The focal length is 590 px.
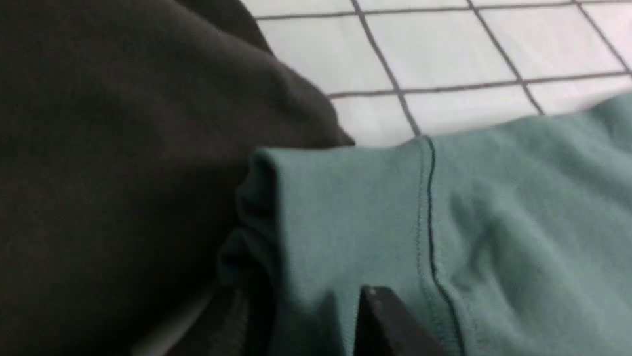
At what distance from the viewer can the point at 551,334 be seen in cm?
14.1

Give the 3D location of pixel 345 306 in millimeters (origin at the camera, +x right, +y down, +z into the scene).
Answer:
(6, 26, 122)

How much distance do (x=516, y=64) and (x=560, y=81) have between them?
1.8cm

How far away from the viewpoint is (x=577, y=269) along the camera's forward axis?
159mm

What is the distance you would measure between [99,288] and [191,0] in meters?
0.107

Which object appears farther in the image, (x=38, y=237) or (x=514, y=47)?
(x=514, y=47)

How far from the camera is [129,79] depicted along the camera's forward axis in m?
0.125

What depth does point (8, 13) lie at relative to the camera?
4.52 inches

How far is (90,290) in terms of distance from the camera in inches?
4.91

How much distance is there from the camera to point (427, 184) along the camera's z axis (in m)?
0.161

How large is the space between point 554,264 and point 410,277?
4.0 centimetres

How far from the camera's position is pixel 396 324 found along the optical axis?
9.7 centimetres

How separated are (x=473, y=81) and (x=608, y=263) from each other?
0.280 feet

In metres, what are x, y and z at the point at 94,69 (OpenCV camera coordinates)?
(-0.046, -0.022, 0.121)

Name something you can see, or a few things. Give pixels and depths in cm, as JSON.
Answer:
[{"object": "cuff", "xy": [343, 199], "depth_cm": 13.7}]

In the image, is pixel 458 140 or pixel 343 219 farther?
pixel 458 140

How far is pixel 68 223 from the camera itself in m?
0.121

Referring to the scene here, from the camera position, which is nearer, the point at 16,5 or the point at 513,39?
the point at 16,5
